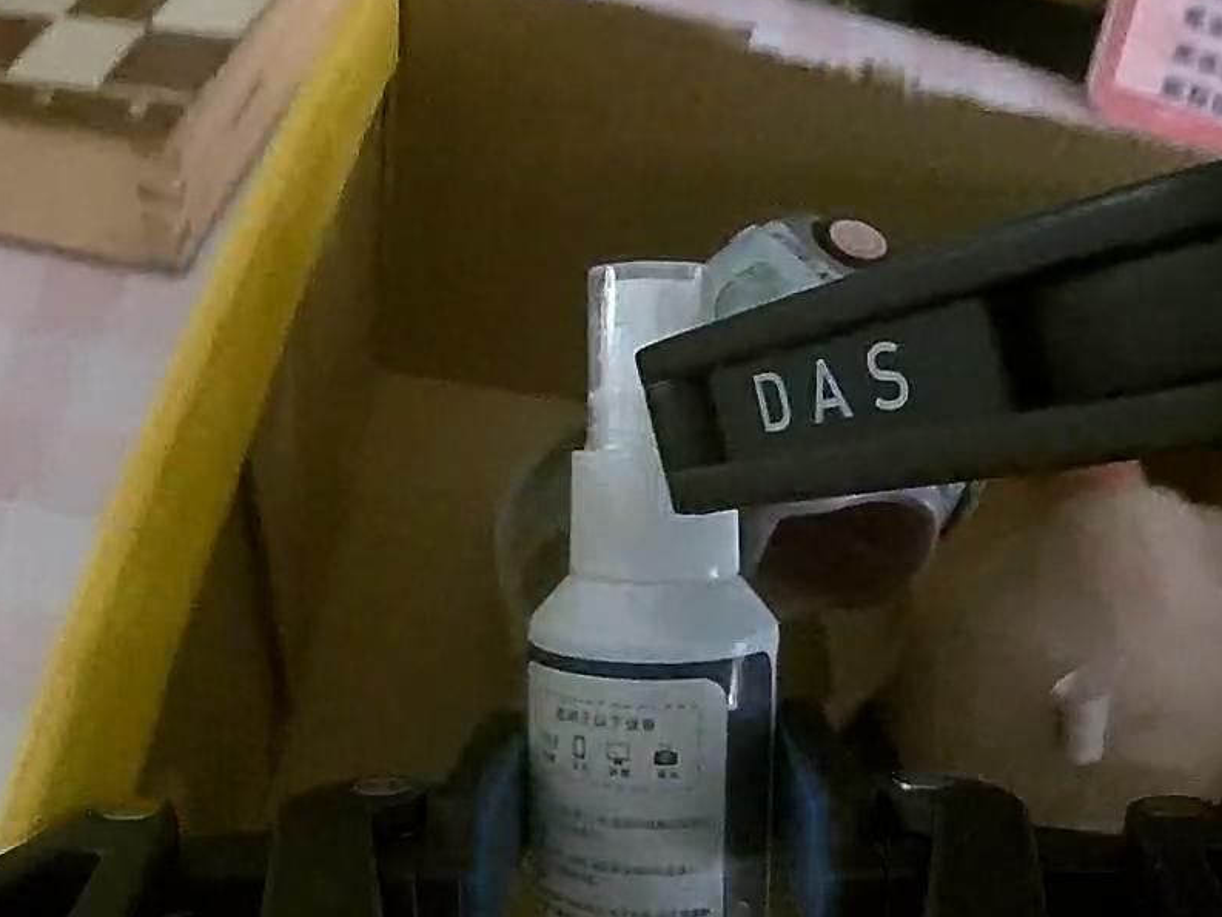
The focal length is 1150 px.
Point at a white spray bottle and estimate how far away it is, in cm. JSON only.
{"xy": [654, 654], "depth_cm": 12.0}
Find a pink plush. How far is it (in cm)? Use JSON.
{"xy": [1107, 646], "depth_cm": 18.3}
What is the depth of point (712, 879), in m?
0.121
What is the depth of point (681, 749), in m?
0.120
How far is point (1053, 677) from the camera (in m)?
0.179
